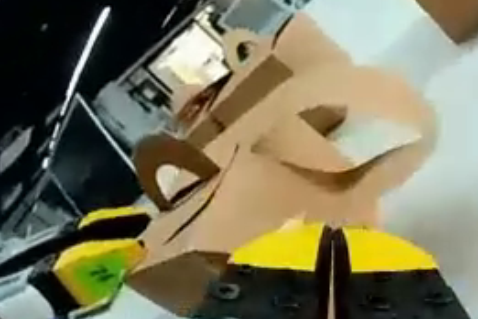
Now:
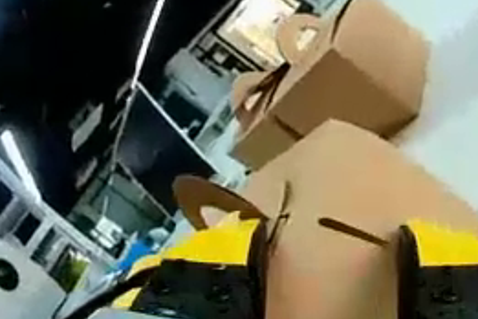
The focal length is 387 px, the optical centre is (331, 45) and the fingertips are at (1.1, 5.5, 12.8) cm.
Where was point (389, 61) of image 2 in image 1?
[319, 71]
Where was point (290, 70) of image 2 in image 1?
[231, 78]
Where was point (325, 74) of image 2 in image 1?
[262, 78]
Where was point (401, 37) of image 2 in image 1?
[331, 53]
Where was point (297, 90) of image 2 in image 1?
[237, 92]
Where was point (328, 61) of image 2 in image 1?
[267, 65]
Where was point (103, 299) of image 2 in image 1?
[49, 248]
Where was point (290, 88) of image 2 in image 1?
[231, 91]
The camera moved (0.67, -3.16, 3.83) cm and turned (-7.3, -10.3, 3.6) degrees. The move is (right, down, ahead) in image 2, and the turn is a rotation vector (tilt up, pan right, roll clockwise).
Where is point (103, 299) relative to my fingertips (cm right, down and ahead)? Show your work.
Match in image 1: (49, 248)
Lens distortion: too large to triangulate
Depth by eye ≈ 16.4 cm
Right of the camera ≈ -13.6 cm
Down from the camera ≈ 15.2 cm
Offset = (right, down, depth) - fingertips = (-13.6, 15.2, 16.4) - (1.1, 5.5, 12.8) = (-14.7, 9.7, 3.6) cm
Between the fingers? no
